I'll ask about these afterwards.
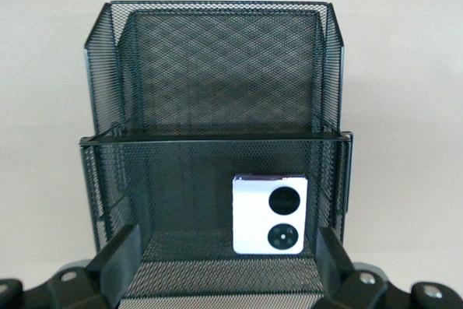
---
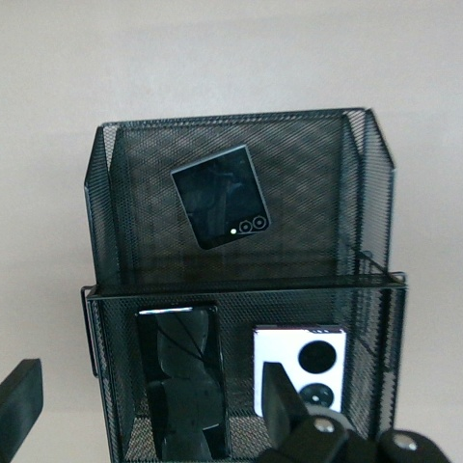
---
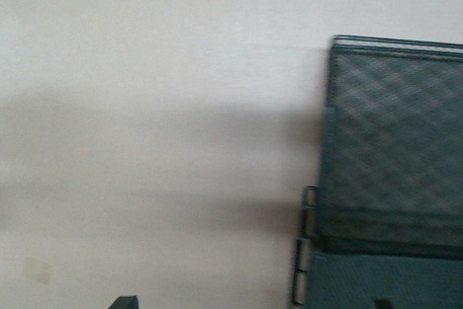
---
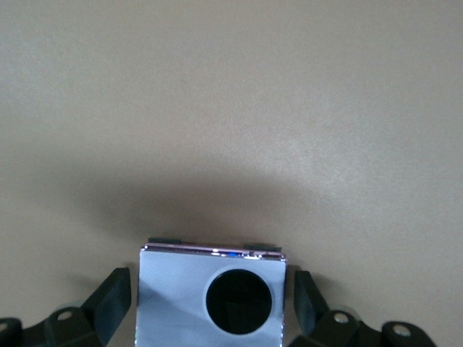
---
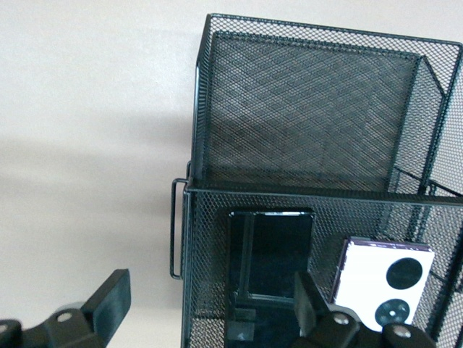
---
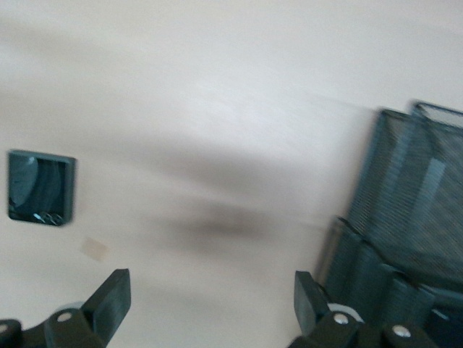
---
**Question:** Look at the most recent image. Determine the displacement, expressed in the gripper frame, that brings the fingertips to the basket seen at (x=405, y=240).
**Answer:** To get to the basket seen at (x=405, y=240): 144 mm to the right, 4 mm up and 50 mm forward.

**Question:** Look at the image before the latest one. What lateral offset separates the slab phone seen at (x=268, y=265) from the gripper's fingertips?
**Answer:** About 41 mm to the right, I think.

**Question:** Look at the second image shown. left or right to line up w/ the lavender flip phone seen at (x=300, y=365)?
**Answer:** Right.

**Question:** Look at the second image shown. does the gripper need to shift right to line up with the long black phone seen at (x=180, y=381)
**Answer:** Yes

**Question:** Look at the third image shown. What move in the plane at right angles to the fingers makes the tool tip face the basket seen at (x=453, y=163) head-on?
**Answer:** Shift it 176 mm to the right and 36 mm up.

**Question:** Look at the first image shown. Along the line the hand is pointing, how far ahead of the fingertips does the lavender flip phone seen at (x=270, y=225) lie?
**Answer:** 133 mm more.

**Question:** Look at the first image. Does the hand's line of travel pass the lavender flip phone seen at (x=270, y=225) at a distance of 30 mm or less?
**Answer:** No

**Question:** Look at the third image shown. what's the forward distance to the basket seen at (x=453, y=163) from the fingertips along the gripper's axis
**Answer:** Approx. 215 mm.

